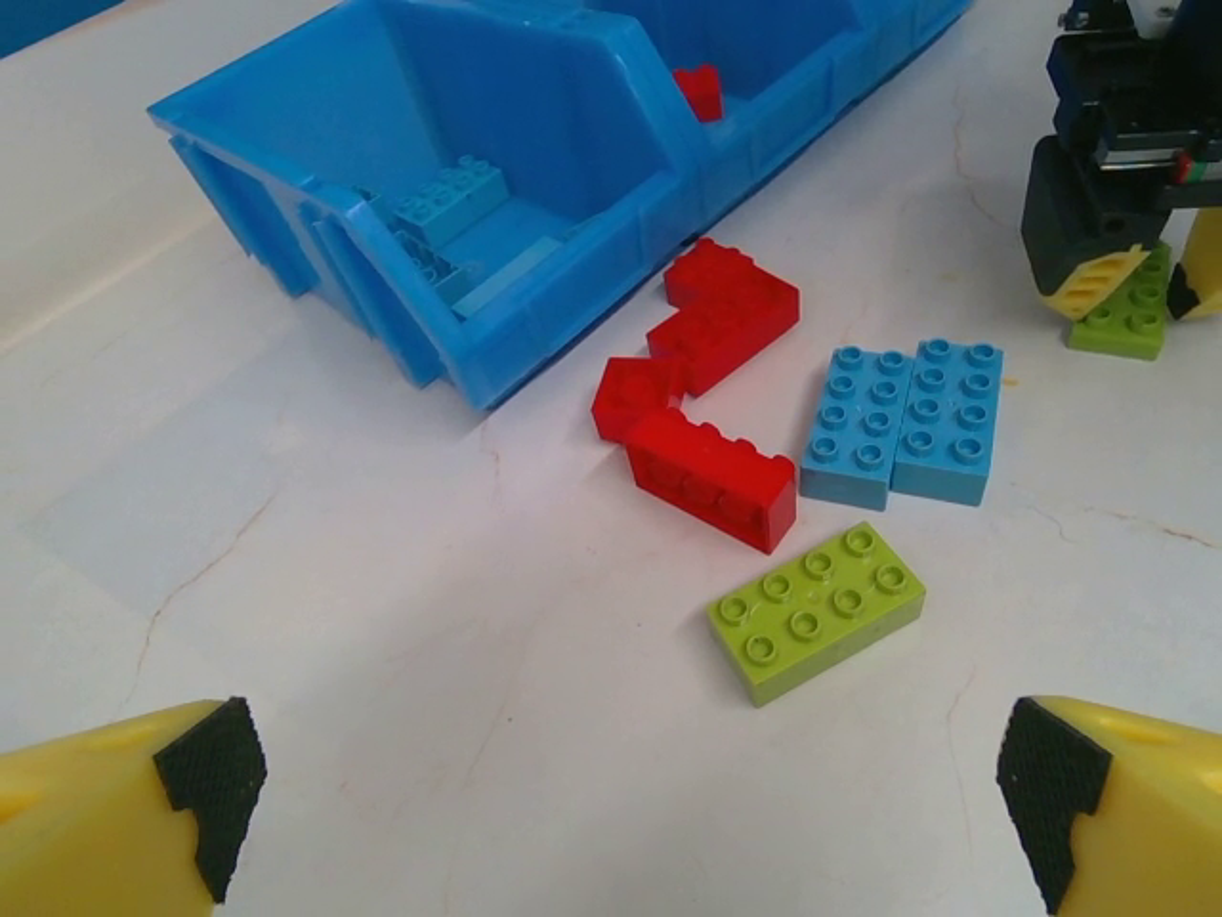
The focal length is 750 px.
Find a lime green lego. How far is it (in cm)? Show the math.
Position in the image: (846, 593)
Endpoints: (730, 658), (902, 562)
Apparent size = √((902 - 730)² + (658 - 562)²) = 197 px
Actual size ≈ 6.3 cm
Depth = focal length · actual size / apparent size = 750 · 6.3 / 197 = 24.0 cm
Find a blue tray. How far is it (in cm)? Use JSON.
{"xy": [340, 125], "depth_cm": 44.3}
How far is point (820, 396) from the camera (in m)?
0.293
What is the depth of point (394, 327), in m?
0.334
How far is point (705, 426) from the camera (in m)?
0.280
